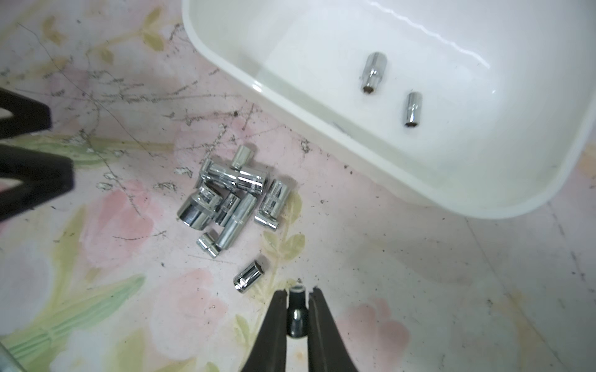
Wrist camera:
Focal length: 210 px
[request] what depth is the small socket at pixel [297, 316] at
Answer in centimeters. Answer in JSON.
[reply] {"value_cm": 8.4}
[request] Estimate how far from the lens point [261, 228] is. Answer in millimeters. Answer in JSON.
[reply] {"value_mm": 176}
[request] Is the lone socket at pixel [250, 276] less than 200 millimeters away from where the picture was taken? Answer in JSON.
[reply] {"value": true}
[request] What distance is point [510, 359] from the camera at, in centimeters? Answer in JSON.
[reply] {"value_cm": 15.1}
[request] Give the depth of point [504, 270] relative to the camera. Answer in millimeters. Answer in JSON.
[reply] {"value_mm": 161}
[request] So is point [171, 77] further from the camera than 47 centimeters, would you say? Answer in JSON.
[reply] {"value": false}
